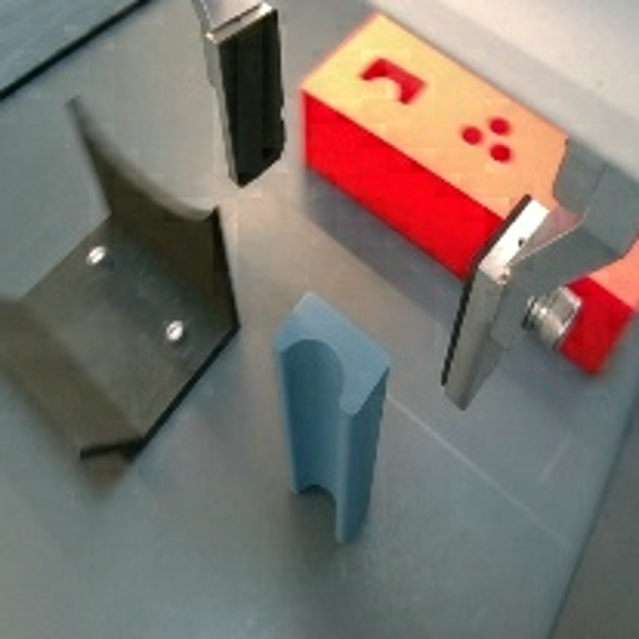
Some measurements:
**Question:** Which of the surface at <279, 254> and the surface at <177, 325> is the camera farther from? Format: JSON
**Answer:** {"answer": "surface at <279, 254>"}

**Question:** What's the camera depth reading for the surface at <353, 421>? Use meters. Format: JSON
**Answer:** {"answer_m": 0.163}

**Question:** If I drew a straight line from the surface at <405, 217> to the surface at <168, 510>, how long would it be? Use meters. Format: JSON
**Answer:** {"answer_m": 0.200}

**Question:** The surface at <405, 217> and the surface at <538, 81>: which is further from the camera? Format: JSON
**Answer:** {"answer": "surface at <405, 217>"}

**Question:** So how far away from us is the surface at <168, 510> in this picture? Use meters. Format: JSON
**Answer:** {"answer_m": 0.248}

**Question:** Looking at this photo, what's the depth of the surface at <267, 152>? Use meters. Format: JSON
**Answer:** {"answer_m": 0.147}

